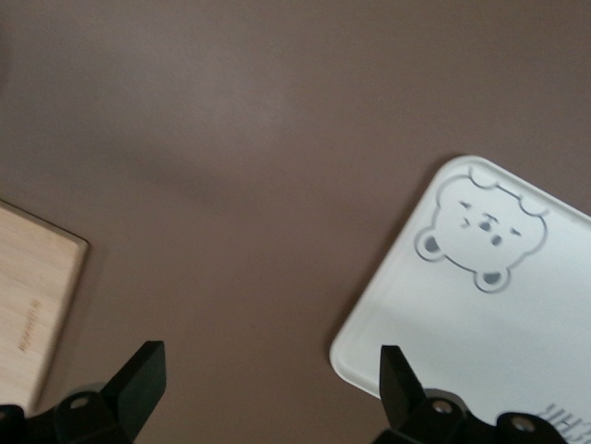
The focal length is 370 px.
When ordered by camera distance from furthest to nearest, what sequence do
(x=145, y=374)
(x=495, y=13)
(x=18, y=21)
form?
1. (x=18, y=21)
2. (x=495, y=13)
3. (x=145, y=374)

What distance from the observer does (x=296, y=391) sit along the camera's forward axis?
41.1 centimetres

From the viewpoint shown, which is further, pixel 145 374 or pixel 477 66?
pixel 477 66

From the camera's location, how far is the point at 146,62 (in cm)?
36.3

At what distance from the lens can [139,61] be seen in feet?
1.192

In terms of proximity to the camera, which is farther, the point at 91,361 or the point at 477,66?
the point at 91,361

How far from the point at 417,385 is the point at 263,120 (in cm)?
29.7

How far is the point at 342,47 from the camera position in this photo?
0.344 metres

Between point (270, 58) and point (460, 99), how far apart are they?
0.602 ft

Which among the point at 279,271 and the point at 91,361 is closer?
the point at 279,271

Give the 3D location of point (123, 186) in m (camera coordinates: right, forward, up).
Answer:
(-0.183, 0.387, 0.038)

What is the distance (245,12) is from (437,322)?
36.3cm

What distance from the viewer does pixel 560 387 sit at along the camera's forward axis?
0.377 meters

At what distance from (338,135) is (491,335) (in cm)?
25.9

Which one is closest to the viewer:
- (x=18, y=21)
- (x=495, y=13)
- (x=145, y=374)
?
(x=145, y=374)

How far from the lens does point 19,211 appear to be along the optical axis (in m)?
0.396

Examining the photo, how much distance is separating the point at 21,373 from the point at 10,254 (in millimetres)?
146

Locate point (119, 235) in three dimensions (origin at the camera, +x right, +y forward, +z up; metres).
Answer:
(-0.192, 0.397, -0.014)

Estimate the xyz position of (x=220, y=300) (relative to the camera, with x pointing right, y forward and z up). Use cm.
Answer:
(-8.3, 40.0, -8.6)

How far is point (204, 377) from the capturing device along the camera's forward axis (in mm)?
418

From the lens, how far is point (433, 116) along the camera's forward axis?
34.7cm

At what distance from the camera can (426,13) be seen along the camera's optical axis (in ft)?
1.090

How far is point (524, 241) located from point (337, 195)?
0.622 ft
